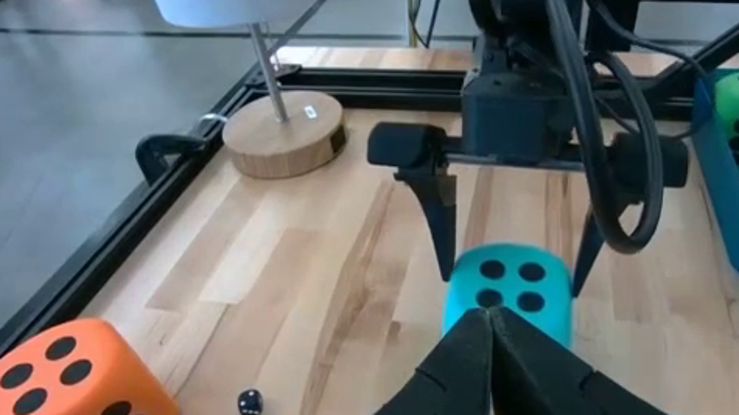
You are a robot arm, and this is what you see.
Prompt: Compute the distance between the fingertips and the orange-red die at pixel (70, 395).
Response: 29.1 centimeters

Prompt: Compute the distance between the fingertips and the turquoise die at pixel (512, 277).
Response: 22.3 centimeters

